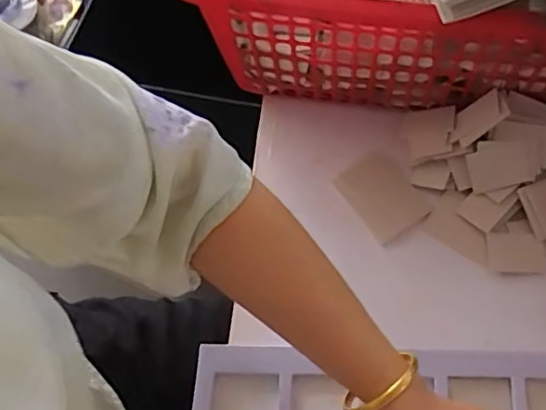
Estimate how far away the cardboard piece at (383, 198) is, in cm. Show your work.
Edges: (357, 159), (412, 230)
True span ≈ 8.8 cm
Span in pixels = sqrt((412 - 357)^2 + (230 - 159)^2) = 90 px
Focal length ≈ 580 px
Distance from the camera = focal length * true span / span in pixels = 580 * 8.8 / 90 = 56.7 cm
